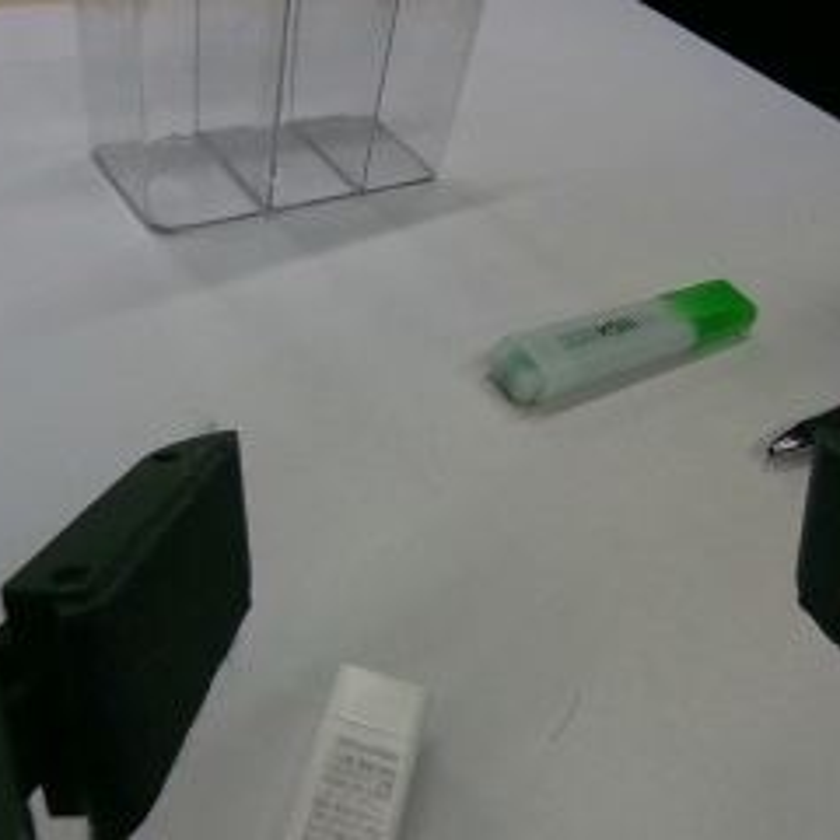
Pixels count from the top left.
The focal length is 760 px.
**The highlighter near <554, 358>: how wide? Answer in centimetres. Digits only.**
2.3

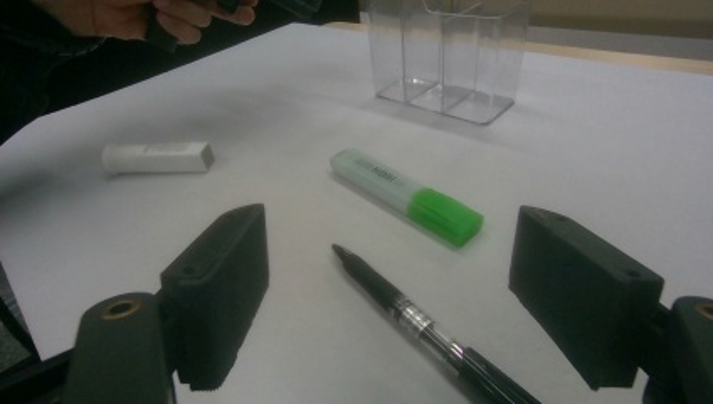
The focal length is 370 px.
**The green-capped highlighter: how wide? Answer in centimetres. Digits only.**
2.2

